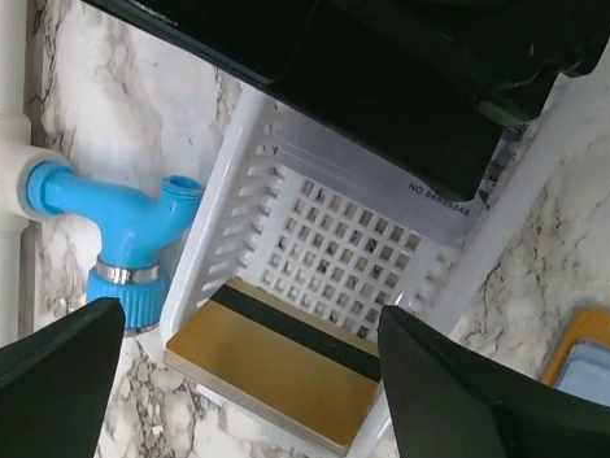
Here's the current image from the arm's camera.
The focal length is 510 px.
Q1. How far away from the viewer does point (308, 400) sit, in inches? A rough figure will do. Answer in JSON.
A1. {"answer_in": 8}

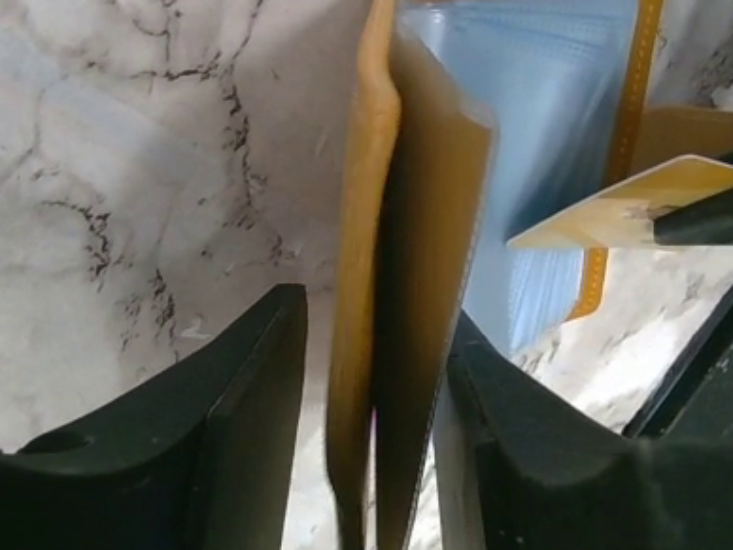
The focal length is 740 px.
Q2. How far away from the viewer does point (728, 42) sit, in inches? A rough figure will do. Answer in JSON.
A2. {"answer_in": 8}

